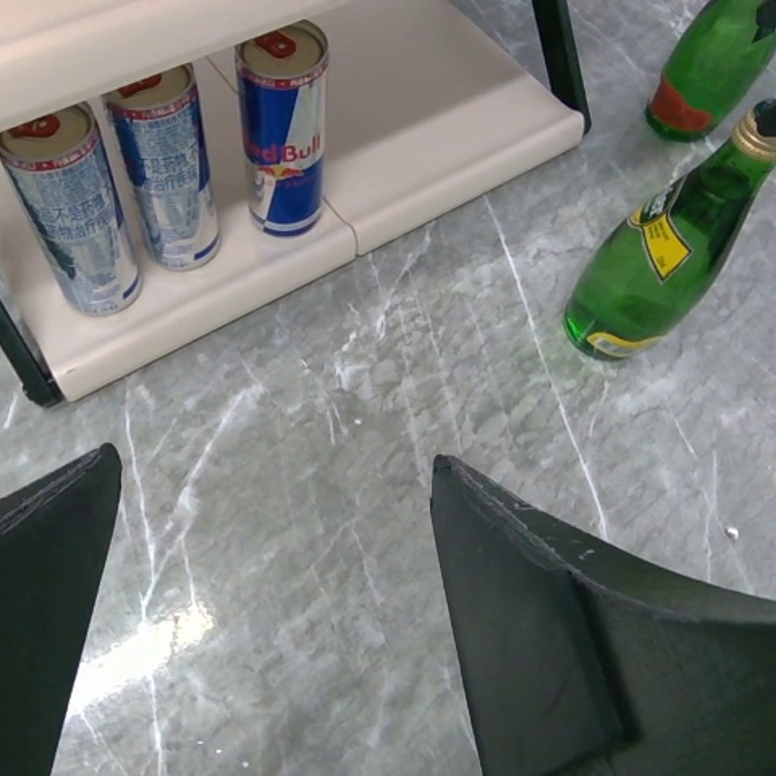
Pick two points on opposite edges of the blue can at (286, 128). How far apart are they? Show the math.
Actual span ≈ 4.8 cm
Endpoints: (243, 128), (324, 128)
Span in the image = 324 - 243 = 81 px
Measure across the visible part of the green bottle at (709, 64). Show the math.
Actual span ≈ 6.7 cm
Endpoints: (679, 42), (746, 92)
Span in the image = sqrt((746 - 679)^2 + (92 - 42)^2) = 84 px
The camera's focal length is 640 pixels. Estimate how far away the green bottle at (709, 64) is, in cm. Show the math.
Depth = focal length * actual span / span in the image = 640 * 6.7 / 84 = 51.0 cm
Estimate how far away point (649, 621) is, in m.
0.058
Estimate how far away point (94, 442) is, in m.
0.409
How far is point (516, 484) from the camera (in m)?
0.404
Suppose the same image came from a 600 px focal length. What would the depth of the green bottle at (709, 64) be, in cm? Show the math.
Depth = focal length * actual span / span in the image = 600 * 6.7 / 84 = 47.9 cm
